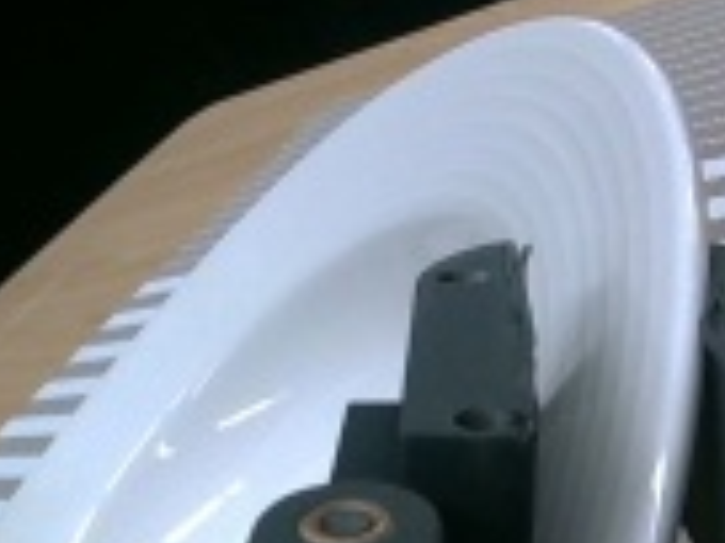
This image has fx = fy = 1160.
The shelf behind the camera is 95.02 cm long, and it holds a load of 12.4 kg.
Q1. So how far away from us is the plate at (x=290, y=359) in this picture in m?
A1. 0.216

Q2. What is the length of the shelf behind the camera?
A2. The shelf is 95.02 cm long.

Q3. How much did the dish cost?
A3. Can't tell from the photo.

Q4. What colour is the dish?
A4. The dish is white.

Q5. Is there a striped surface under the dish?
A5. Yes, there is.

